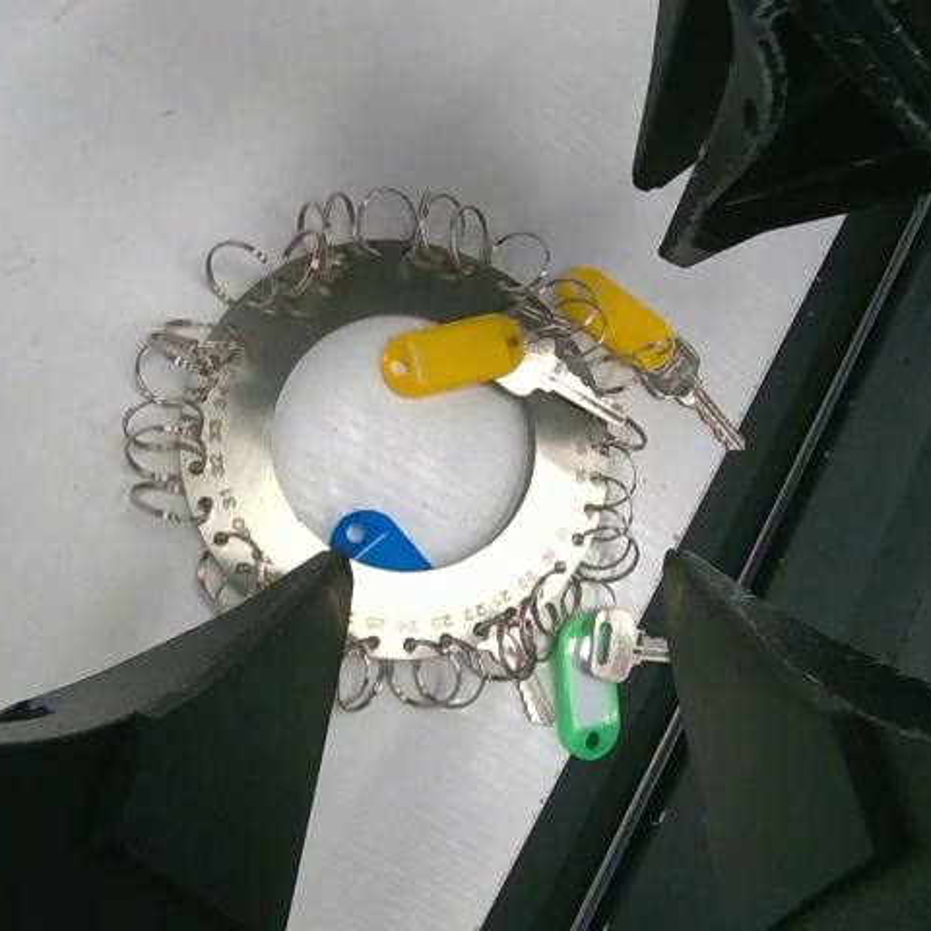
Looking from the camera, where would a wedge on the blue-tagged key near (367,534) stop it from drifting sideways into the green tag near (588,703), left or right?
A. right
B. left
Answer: A
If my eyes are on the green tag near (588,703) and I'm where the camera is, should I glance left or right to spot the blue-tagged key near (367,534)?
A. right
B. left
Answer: B
